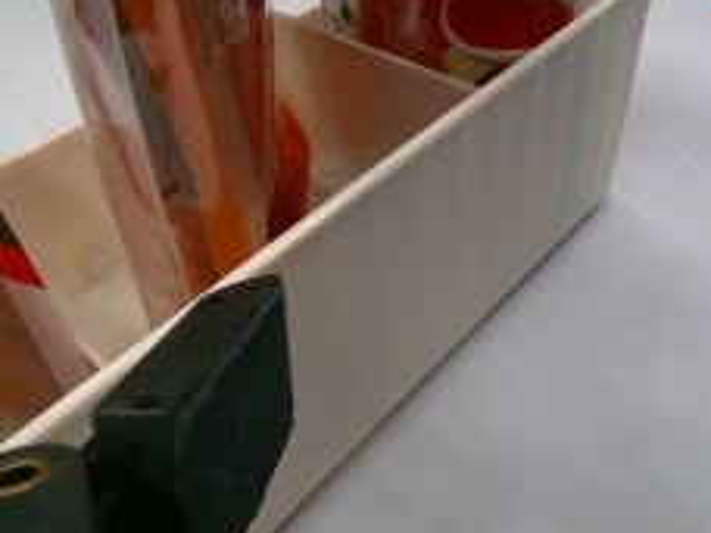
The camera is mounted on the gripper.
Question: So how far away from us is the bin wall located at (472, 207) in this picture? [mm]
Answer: approximately 164 millimetres

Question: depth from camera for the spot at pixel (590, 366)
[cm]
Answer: approximately 19.9 centimetres

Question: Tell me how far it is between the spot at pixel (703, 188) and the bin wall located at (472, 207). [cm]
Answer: approximately 13.5 centimetres

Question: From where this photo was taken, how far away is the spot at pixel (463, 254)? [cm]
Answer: approximately 17.3 centimetres

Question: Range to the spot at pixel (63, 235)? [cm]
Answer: approximately 24.5 centimetres

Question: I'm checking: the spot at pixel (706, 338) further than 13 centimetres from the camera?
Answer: yep

